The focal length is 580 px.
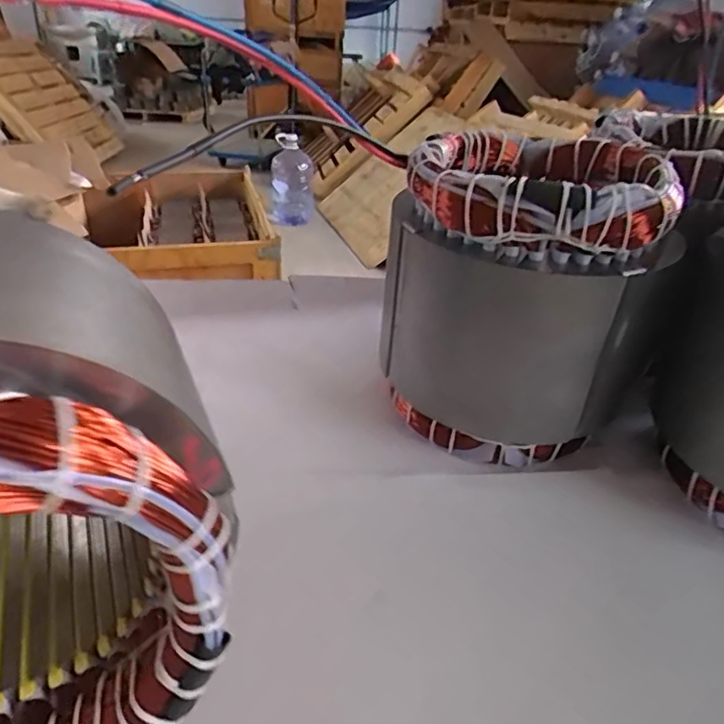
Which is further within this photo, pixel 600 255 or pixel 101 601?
pixel 600 255

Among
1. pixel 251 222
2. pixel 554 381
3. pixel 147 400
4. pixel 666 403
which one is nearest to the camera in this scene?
pixel 147 400

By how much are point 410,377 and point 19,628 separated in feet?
0.708

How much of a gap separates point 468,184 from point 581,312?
7.9cm

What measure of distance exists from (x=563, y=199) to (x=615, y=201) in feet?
0.076

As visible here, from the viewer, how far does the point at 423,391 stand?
329 mm

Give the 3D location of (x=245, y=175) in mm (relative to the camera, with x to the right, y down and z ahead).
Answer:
(-462, -740, 2288)

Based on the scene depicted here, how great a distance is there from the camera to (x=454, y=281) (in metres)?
0.285

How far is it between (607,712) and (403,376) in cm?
19.0

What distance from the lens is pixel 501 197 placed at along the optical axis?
0.856ft

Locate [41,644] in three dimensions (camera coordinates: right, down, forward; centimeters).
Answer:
(-10.9, 9.6, 19.6)

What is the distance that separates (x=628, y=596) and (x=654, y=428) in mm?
99

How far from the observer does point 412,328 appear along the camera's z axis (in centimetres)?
32.2

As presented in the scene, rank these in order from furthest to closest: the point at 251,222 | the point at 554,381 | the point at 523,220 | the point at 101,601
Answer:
the point at 251,222, the point at 554,381, the point at 523,220, the point at 101,601

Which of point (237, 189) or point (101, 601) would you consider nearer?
point (101, 601)

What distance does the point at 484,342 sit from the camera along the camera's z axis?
11.59 inches

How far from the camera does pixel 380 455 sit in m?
0.345

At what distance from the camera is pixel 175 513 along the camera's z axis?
5.72 inches

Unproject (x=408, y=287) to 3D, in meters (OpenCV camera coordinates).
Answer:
(0.025, -0.041, 0.316)

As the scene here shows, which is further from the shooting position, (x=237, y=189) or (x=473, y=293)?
(x=237, y=189)

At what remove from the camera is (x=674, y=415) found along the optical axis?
12.67 inches

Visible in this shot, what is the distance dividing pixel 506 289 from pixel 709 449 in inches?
6.33

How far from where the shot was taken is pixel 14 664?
19.3 cm
